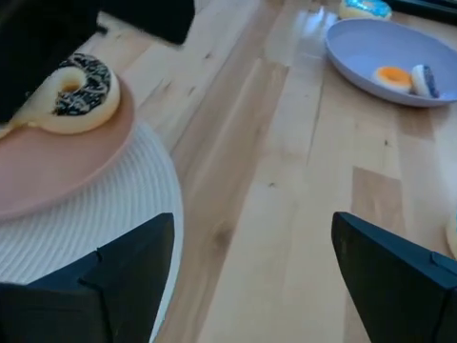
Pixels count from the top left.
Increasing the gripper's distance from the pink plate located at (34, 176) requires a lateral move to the right.
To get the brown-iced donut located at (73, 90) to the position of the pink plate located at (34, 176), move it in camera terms 1.8 centimeters to the left, 7.1 centimeters down and 2.4 centimeters back.
